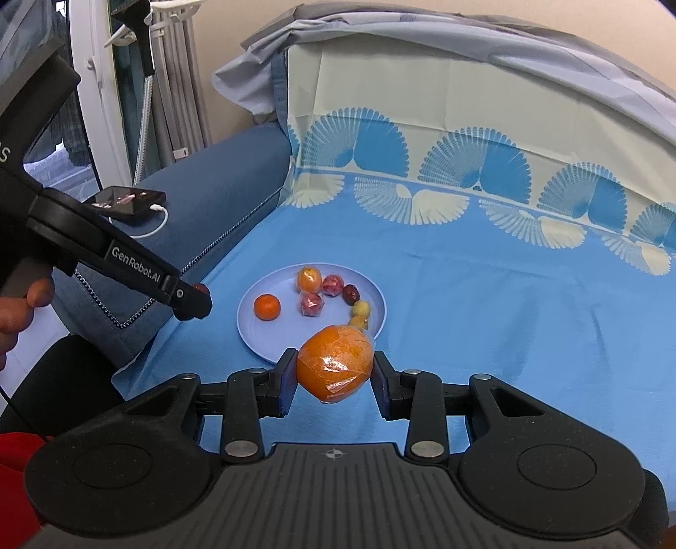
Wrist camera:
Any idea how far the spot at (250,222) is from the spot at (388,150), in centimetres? 36.1 cm
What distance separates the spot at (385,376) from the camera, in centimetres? 10.9 cm
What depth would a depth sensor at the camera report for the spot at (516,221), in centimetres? 61.1 cm
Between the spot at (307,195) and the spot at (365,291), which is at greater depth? the spot at (307,195)
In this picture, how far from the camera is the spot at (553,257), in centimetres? 50.7 cm
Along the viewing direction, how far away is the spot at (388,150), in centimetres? 69.7 cm
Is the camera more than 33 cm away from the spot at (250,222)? yes
